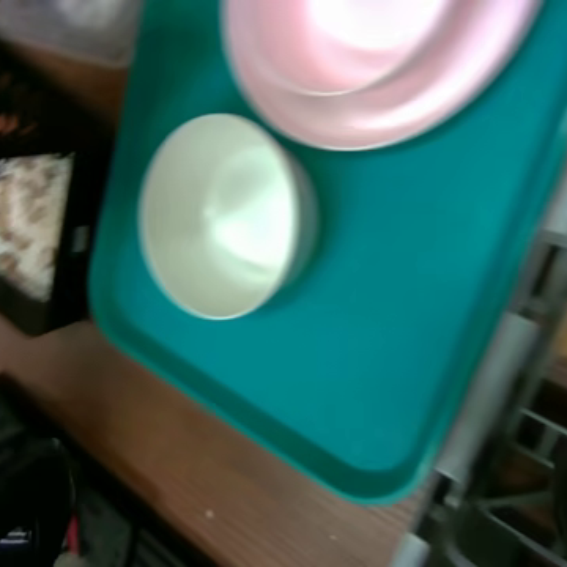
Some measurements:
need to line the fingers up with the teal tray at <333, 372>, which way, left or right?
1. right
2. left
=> 1
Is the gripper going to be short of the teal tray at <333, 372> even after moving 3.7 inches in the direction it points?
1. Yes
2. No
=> 1
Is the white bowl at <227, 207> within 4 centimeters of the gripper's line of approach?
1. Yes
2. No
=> 2
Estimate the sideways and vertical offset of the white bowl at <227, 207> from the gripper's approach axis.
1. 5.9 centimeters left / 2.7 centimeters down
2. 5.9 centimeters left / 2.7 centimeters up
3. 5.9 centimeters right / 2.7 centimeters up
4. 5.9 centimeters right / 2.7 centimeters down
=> 1
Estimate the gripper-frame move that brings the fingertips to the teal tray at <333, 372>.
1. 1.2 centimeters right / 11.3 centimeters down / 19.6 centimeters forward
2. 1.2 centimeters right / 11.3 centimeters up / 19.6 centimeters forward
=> 1
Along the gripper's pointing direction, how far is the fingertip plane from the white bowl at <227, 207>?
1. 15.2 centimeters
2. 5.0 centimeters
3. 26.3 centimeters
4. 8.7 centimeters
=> 3
